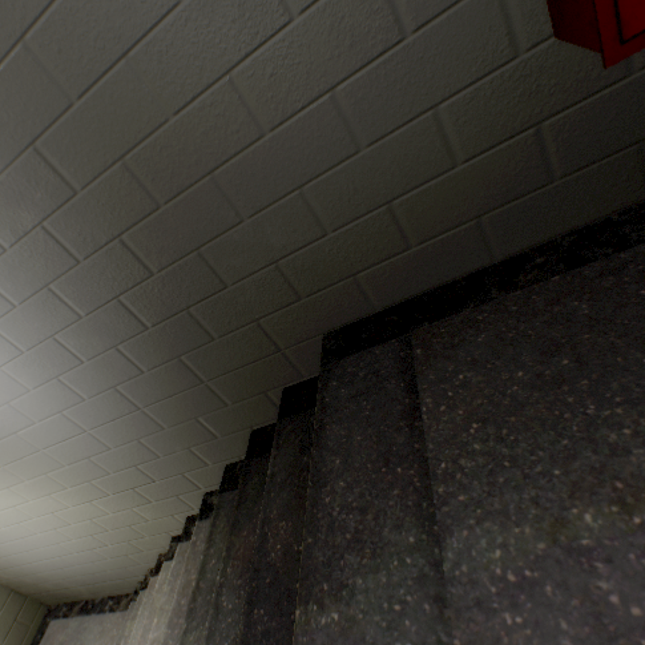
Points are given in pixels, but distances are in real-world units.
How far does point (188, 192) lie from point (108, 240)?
0.35m

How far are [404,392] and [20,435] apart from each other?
2.10 meters

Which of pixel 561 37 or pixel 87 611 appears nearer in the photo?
pixel 561 37

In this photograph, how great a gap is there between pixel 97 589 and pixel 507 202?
4.34 metres

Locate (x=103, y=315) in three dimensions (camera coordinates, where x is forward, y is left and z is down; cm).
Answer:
(159, 85, -2)

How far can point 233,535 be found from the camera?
5.11ft

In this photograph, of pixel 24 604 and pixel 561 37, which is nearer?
pixel 561 37

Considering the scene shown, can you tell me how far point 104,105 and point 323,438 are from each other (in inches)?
42.7

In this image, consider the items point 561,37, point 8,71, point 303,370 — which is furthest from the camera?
point 303,370

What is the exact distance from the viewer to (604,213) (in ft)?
4.10

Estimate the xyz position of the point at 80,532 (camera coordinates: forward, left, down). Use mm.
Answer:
(2823, 1706, 1481)

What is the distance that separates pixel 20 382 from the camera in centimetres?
186

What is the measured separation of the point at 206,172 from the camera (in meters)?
1.23

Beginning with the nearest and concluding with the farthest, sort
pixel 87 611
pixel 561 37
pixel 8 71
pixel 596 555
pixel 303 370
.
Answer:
pixel 596 555 → pixel 561 37 → pixel 8 71 → pixel 303 370 → pixel 87 611

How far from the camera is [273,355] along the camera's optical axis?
1.66 meters

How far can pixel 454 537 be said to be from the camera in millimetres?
817

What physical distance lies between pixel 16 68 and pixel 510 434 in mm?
1502

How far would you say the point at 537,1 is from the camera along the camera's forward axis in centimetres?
98

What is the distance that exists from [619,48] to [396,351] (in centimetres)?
81

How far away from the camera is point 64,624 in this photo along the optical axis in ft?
11.9

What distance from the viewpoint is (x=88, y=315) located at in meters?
1.59

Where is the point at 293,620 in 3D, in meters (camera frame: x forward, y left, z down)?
(1.03, 0.07, 0.75)
